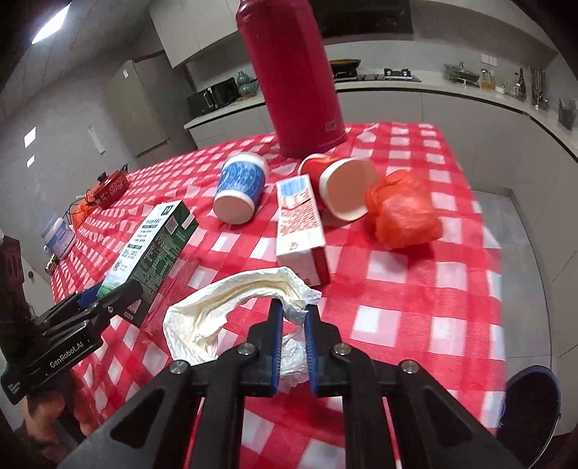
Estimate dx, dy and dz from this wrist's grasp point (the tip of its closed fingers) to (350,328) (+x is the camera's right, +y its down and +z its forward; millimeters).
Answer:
(45, 25, 31)

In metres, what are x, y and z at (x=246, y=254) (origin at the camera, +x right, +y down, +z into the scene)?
(-0.051, 0.006, 0.247)

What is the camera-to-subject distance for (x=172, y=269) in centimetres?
26.7

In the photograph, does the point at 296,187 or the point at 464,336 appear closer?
the point at 464,336

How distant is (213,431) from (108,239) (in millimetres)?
591

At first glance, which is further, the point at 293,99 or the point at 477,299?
the point at 293,99

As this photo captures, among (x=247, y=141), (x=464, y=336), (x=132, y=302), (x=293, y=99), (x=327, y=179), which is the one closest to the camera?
(x=464, y=336)

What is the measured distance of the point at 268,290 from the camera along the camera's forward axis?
11.6 centimetres

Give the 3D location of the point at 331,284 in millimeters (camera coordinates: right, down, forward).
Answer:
(35, 32, 191)

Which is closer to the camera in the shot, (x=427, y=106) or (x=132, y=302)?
(x=132, y=302)

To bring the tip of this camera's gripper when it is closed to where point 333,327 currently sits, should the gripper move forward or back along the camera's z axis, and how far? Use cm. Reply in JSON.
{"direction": "back", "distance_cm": 3.7}

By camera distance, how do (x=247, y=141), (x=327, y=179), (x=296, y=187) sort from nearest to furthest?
1. (x=327, y=179)
2. (x=296, y=187)
3. (x=247, y=141)

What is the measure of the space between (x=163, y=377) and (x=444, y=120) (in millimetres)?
1718

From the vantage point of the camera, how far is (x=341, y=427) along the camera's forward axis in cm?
11.2

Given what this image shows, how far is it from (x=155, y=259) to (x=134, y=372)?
14.0 cm

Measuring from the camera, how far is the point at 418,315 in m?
0.149

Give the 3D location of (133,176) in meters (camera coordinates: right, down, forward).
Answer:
(-0.739, -0.338, 0.805)

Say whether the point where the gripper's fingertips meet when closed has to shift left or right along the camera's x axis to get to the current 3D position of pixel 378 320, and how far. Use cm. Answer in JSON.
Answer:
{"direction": "right", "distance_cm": 6.7}

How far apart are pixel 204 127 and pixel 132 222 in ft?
5.976

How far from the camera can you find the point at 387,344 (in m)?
0.143

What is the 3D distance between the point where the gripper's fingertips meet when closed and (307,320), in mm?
33

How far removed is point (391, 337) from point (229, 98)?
2.333 metres

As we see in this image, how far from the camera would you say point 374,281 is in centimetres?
18.0

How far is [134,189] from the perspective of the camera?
62.8 cm

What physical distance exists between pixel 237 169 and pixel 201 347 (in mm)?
234

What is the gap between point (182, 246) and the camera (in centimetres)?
20.9

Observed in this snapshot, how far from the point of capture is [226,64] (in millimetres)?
1648
